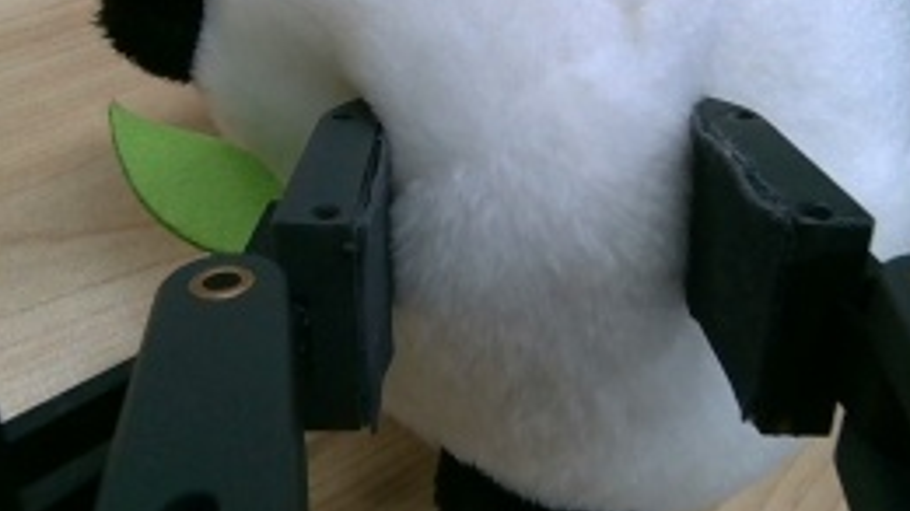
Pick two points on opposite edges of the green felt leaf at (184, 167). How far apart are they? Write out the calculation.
Real size ≈ 1.9 cm
Opposite edges: (155, 214), (205, 134)
Size in pixels = √((205 − 155)² + (214 − 134)²) = 94 px
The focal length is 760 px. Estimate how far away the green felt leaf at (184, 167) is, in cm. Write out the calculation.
Depth = focal length × real size / size in pixels = 760 × 1.9 / 94 = 15.4 cm
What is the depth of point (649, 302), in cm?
9.0
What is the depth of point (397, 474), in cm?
14.7
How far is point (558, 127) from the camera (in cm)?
8.7
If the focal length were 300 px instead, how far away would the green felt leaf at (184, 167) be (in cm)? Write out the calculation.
Depth = focal length × real size / size in pixels = 300 × 1.9 / 94 = 6.1 cm
